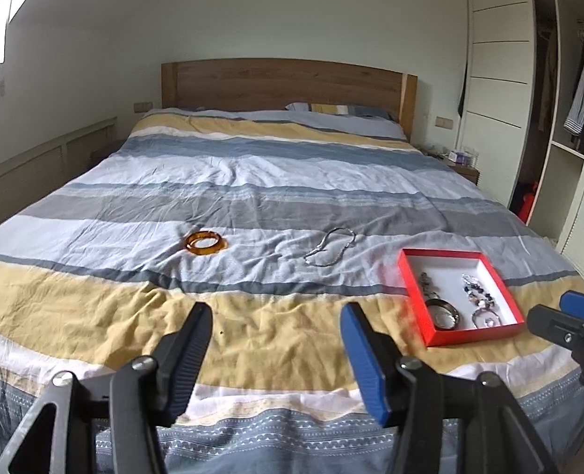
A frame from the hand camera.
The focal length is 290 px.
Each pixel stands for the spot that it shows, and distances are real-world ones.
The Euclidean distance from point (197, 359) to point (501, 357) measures 46.3 cm.
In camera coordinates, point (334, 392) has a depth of 30.2 cm.
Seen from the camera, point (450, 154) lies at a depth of 190.3 cm.
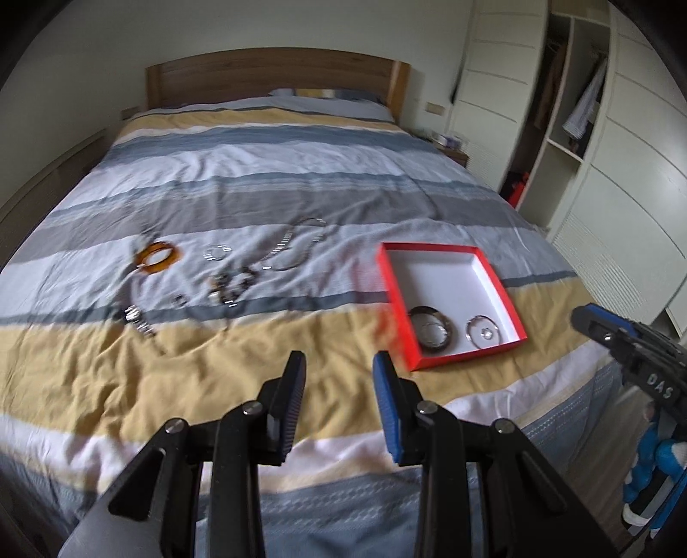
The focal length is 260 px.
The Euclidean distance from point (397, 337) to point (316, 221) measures 28.2 cm.
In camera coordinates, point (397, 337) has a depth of 34.4 cm.
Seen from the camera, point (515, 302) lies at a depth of 41.8 cm.
